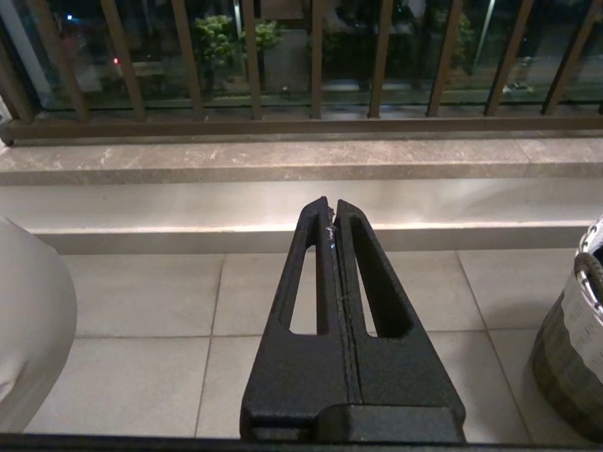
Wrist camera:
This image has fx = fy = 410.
Roughly how far is the stone ledge at (269, 159) from the spot at (147, 394) in the actual scene (m)? Digits only. 0.538
need distance the spot at (583, 180) to the spot at (505, 189)
Use m. Digits only. 0.172
Given the spot at (147, 394) and the spot at (583, 180), return the one farther from the camera. spot at (583, 180)
Need the farther of the spot at (48, 39) and the spot at (184, 279) from the camera. spot at (184, 279)
Quick one: depth of the stone ledge at (269, 159) (m)? Digits only. 0.892
